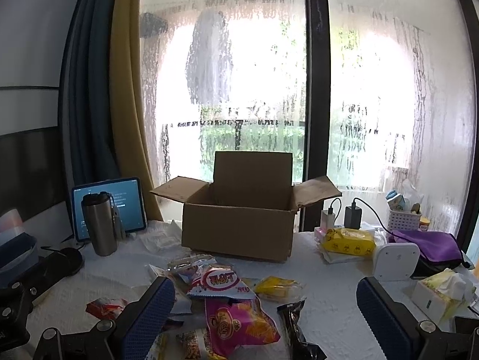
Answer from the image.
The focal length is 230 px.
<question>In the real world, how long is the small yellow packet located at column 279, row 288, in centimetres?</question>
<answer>Approx. 9.4 cm</answer>
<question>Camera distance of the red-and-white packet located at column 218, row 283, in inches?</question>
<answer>Approx. 13.8 in</answer>
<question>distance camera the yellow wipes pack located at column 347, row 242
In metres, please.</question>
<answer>Approx. 0.521 m</answer>
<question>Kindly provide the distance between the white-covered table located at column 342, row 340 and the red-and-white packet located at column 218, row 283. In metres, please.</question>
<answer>Approx. 0.226 m</answer>
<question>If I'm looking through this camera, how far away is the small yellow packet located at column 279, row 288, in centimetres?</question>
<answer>Approx. 39.7 cm</answer>
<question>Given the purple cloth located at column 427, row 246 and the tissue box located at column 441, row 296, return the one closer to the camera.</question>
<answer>The tissue box</answer>
